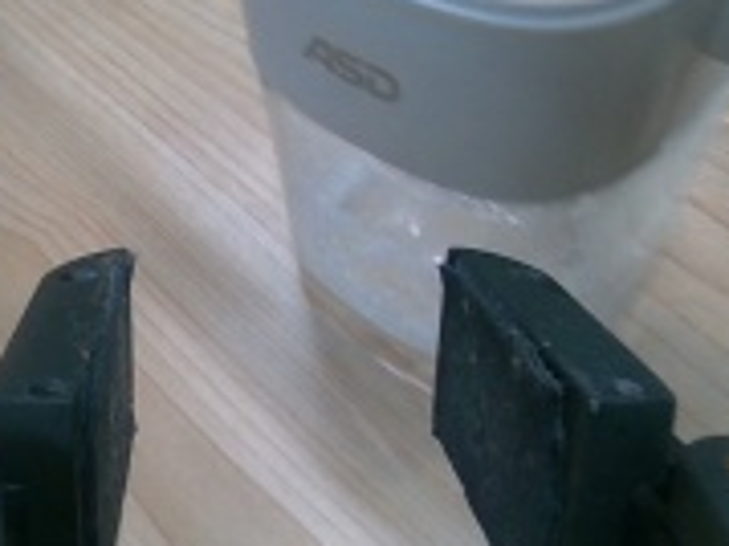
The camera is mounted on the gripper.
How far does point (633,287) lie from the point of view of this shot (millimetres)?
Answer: Looks like 205 millimetres.
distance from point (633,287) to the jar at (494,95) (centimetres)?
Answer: 10.0 centimetres or so.
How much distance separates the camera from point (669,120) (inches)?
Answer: Its depth is about 5.2 inches.
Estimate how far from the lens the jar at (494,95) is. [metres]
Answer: The depth is 0.117 metres.
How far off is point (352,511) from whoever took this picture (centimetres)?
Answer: Point (352,511) sits about 18.0 centimetres away.
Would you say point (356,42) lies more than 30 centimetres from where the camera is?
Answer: No
